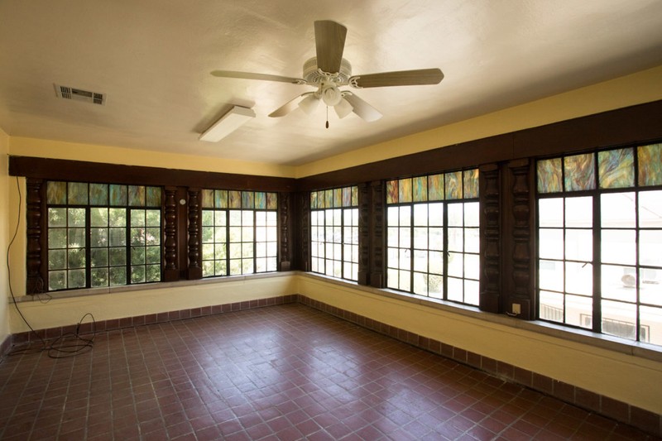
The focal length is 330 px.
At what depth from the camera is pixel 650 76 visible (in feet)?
8.79

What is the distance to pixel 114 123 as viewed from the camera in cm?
405

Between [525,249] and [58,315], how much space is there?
649 centimetres

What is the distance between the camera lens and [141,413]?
3.00 meters

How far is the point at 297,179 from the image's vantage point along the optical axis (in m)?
7.24

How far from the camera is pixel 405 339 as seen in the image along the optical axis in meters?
4.66

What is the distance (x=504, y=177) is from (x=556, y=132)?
658 mm

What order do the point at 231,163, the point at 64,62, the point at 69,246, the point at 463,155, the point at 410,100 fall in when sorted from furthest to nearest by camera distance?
the point at 231,163 > the point at 69,246 > the point at 463,155 > the point at 410,100 > the point at 64,62

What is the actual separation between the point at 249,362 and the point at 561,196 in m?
3.98

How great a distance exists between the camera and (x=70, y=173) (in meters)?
5.05

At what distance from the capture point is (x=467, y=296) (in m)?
4.10

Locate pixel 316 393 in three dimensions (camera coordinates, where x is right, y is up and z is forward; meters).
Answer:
(-0.15, -1.76, 3.32)

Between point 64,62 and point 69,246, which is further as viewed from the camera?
point 69,246

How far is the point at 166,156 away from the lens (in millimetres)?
5801

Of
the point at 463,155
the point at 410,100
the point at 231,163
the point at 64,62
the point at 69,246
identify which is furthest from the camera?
the point at 231,163

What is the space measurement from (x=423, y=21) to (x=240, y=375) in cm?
380

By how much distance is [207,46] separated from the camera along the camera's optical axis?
2.30m

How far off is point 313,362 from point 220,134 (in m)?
3.15

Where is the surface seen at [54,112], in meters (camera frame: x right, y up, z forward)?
(-3.06, 1.20, 3.60)

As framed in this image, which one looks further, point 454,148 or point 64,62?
point 454,148

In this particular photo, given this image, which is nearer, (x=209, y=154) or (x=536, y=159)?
(x=536, y=159)

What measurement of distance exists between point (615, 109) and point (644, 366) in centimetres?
220

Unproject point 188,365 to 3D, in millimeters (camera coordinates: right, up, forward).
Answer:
(-1747, -1772, 3982)
